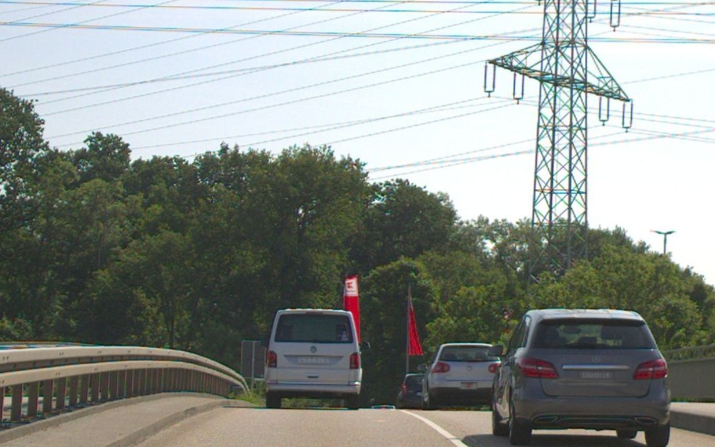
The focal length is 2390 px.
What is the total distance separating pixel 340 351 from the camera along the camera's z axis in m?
45.5

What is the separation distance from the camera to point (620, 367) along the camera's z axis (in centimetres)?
2536

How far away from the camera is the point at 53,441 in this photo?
21127mm

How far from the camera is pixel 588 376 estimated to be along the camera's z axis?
2528 centimetres

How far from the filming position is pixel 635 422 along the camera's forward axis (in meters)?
25.5

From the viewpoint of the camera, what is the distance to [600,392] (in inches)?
999

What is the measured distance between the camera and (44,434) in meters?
22.1
